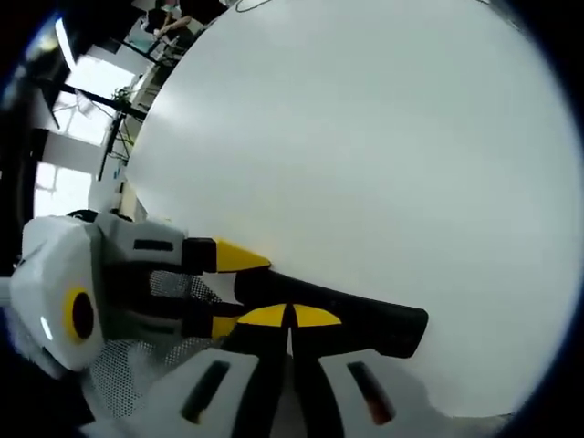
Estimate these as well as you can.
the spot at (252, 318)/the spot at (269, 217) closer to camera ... spot at (252, 318)
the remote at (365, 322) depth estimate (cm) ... 10.6
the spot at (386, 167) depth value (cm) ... 12.4
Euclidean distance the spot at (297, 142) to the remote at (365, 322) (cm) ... 15.1
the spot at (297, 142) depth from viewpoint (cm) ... 16.0
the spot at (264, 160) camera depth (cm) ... 17.5
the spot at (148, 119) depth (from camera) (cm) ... 43.5
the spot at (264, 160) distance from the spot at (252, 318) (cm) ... 13.9
